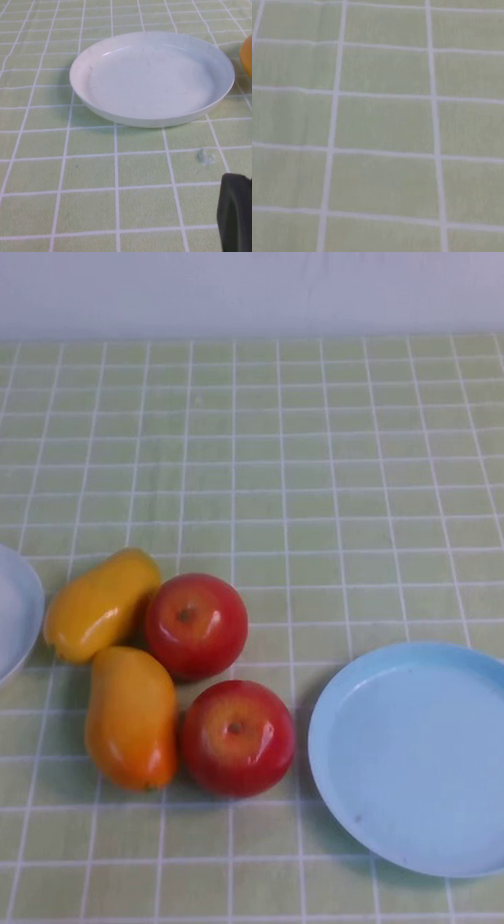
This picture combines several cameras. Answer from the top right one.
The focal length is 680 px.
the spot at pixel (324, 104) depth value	34 centimetres
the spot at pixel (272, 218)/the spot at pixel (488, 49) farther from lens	the spot at pixel (488, 49)
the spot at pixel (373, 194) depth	30 centimetres
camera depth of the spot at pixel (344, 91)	35 centimetres
